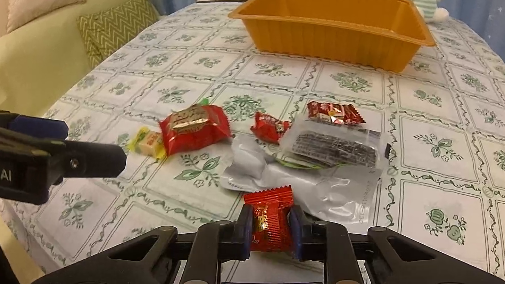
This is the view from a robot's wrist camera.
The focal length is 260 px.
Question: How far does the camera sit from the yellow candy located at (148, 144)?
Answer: The yellow candy located at (148, 144) sits about 22.0 centimetres away.

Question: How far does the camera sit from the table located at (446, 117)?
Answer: The table located at (446, 117) sits about 24.4 centimetres away.

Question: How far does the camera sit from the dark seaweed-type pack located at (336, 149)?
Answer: The dark seaweed-type pack located at (336, 149) sits about 19.4 centimetres away.

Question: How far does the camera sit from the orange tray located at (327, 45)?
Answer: The orange tray located at (327, 45) sits about 31.4 centimetres away.

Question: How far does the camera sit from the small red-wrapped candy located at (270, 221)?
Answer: The small red-wrapped candy located at (270, 221) sits about 13.1 centimetres away.

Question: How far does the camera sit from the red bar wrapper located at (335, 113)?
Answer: The red bar wrapper located at (335, 113) sits about 22.9 centimetres away.

